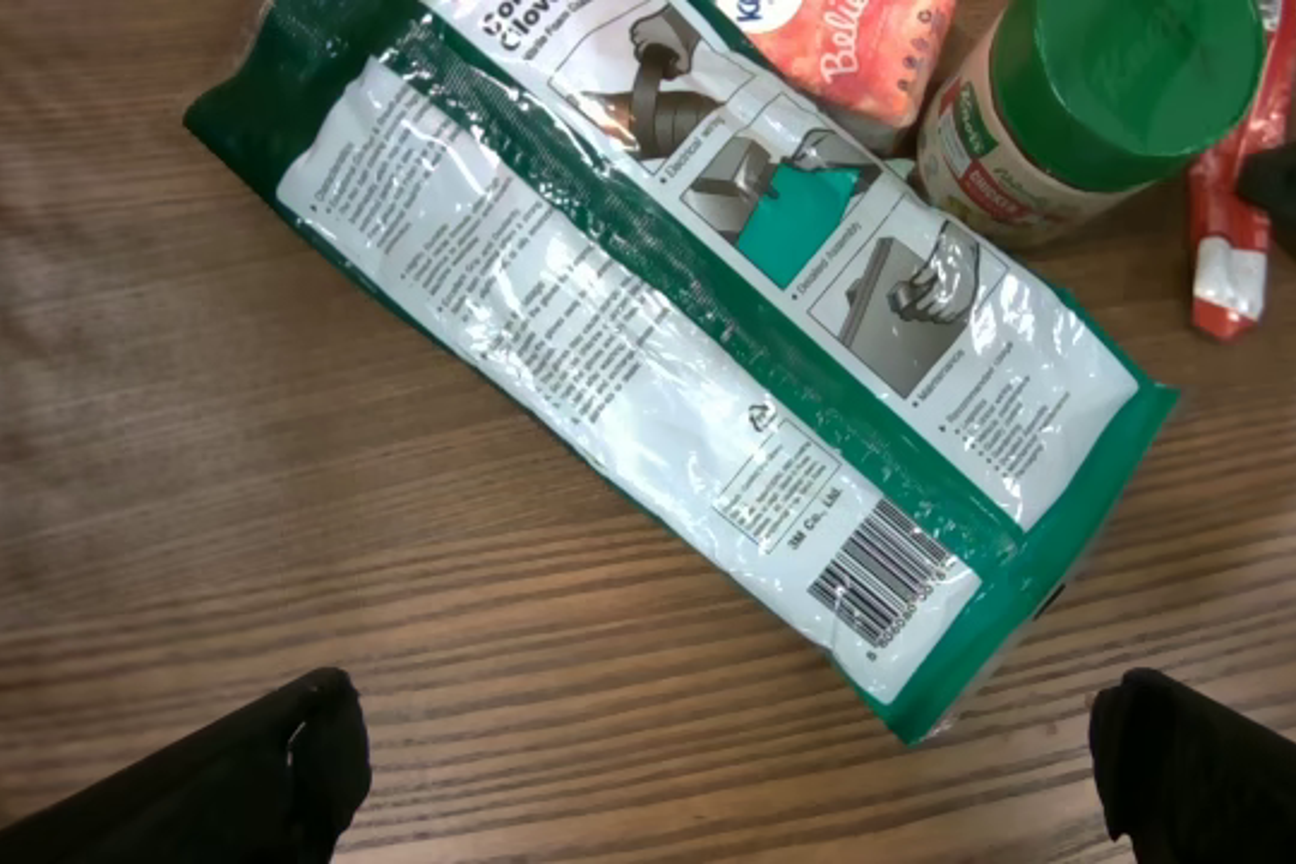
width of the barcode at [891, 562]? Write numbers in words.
thirty-five millimetres
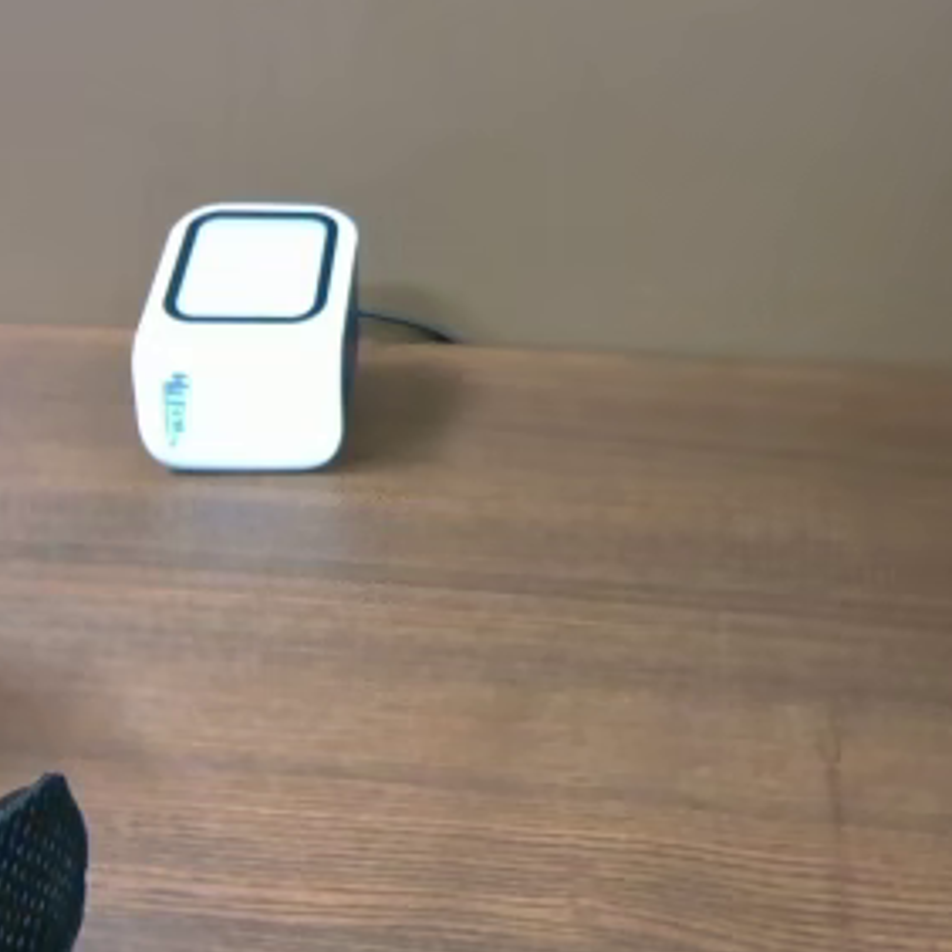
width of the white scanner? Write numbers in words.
ninety-three millimetres
